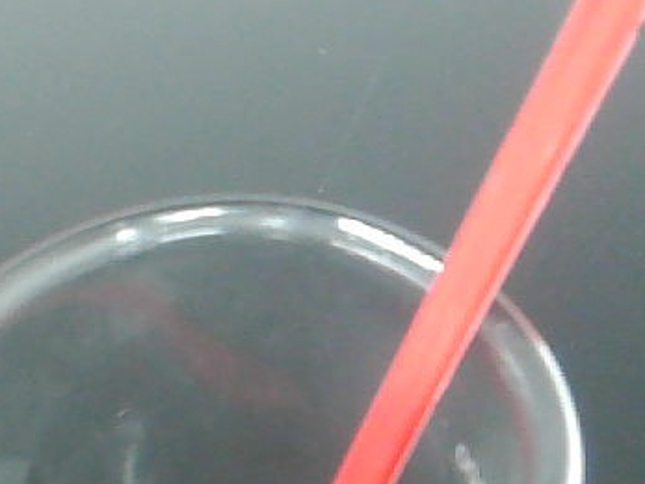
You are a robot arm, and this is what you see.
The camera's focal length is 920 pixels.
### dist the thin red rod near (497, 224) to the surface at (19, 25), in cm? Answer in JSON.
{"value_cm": 32.2}

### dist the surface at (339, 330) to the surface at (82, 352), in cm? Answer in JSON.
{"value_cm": 3.1}

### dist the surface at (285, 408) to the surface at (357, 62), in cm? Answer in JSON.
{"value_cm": 22.7}

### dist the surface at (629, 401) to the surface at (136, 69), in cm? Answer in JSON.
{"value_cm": 20.4}

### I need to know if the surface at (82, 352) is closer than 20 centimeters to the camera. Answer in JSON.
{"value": true}

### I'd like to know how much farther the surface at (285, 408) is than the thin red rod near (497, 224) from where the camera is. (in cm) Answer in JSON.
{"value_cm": 3.5}

